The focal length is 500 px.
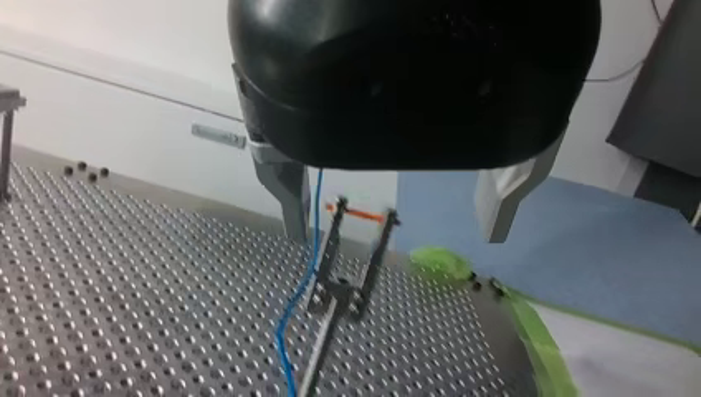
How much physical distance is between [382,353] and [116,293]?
0.738 feet

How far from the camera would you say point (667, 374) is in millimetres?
576

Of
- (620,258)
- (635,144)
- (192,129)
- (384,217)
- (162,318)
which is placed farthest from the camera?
(635,144)

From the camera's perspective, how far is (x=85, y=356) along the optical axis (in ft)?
1.084

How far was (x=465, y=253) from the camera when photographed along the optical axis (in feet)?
2.640

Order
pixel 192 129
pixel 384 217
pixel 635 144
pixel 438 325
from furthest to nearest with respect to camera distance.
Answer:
pixel 635 144, pixel 192 129, pixel 438 325, pixel 384 217

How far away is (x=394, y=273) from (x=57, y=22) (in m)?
1.089

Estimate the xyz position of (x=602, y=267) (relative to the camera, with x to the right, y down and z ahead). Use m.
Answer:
(0.415, 0.089, 0.849)

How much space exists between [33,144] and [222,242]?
82.0 cm

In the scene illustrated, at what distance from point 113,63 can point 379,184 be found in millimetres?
667

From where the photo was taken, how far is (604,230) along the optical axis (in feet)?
3.138

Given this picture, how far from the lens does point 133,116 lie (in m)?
1.087

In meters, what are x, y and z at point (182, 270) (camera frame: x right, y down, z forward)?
(-0.162, 0.052, 0.469)

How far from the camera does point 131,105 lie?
3.540ft

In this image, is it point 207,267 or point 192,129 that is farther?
point 192,129

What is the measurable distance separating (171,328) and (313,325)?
0.122 m

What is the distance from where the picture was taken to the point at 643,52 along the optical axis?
1192 mm

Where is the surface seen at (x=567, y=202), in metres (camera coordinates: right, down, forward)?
(0.431, -0.024, 1.025)

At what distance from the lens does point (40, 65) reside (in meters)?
1.061

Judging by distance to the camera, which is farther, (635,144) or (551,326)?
(635,144)

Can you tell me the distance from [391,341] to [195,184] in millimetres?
801

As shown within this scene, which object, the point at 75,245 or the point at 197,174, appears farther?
the point at 197,174

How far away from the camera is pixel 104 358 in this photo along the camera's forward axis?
0.334 metres
